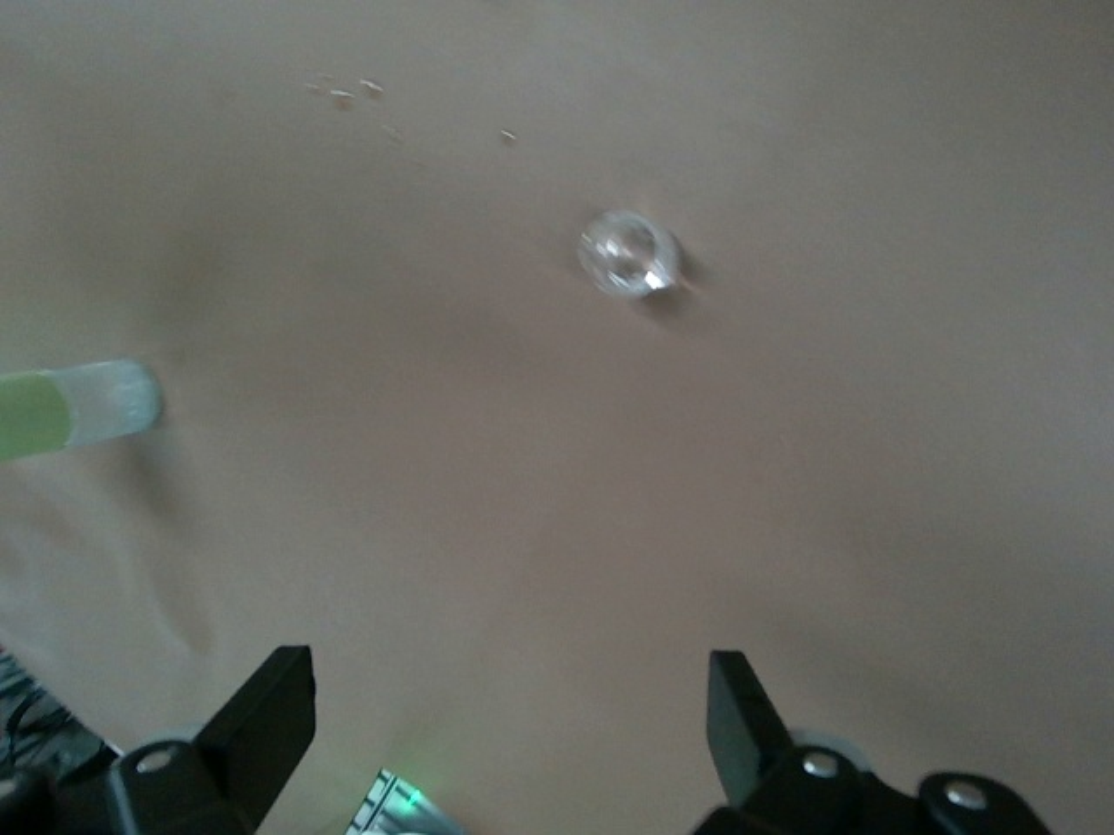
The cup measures 67 millimeters across.
